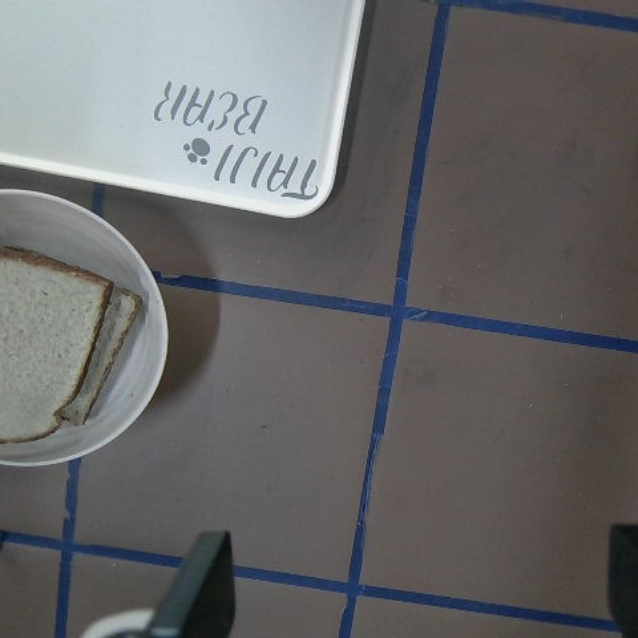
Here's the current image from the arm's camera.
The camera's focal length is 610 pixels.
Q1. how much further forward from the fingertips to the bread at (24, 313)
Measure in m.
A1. Approx. 0.306 m.

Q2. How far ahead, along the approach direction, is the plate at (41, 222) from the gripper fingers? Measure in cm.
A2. Something like 32.3 cm.

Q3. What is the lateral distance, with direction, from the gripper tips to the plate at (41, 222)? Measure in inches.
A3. From here, 10.5 in left.

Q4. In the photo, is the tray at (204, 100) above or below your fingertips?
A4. The tray at (204, 100) appears above the fingertips in the photo.

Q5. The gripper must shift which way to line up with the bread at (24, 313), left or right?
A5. It's left for the bread at (24, 313).

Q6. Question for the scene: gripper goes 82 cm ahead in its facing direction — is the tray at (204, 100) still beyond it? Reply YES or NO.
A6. NO

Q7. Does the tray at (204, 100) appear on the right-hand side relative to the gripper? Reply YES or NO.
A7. NO

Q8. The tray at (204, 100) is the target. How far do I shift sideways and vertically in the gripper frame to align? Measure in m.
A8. Shift 0.141 m left and 0.196 m up.

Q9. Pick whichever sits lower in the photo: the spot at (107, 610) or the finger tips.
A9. The spot at (107, 610) is lower in the photo.

